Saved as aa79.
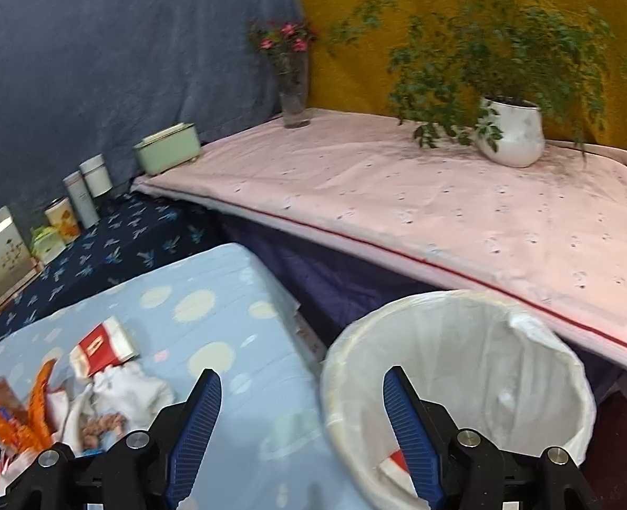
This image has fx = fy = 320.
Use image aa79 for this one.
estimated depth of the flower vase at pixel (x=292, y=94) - 107.8 centimeters
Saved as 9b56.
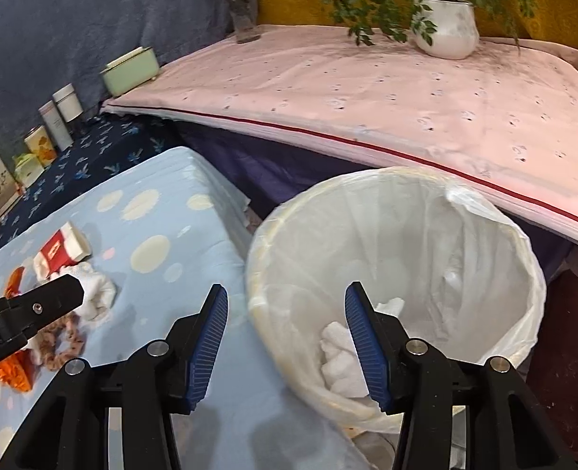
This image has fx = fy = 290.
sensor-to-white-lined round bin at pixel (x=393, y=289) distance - 39.9 centimeters
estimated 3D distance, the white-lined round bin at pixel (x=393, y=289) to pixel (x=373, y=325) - 33.6 centimeters
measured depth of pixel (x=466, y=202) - 24.4 centimeters
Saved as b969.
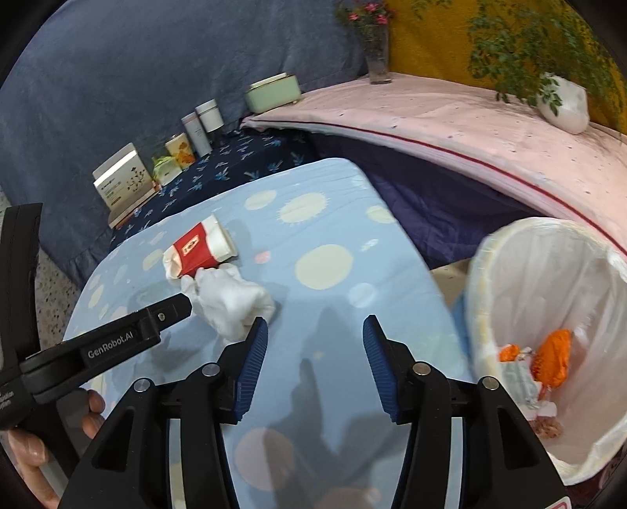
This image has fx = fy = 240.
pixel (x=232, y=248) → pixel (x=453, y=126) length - 37.5 centimeters
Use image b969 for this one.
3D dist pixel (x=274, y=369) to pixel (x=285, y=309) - 5.4 centimeters
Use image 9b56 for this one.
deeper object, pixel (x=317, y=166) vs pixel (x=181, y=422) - Pixel (x=317, y=166)
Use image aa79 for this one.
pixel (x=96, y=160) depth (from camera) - 85.6 centimeters
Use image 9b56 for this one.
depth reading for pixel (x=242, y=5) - 85.8 centimeters
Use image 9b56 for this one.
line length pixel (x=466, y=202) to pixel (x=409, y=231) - 10.0 centimeters
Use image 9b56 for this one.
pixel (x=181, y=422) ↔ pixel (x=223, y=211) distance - 26.2 centimeters
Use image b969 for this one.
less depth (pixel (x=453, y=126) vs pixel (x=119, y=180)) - Pixel (x=453, y=126)
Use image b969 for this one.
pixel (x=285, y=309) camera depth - 20.4 centimeters
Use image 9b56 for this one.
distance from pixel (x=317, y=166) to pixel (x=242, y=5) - 78.9 centimeters
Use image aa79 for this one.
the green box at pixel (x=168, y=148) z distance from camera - 88.4 centimeters
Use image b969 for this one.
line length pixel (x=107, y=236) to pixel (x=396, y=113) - 105.9 centimeters
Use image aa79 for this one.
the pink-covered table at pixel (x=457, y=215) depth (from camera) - 44.4 centimeters
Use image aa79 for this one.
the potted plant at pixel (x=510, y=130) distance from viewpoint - 53.6 centimeters
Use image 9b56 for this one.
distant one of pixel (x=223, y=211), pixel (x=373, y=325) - Pixel (x=223, y=211)
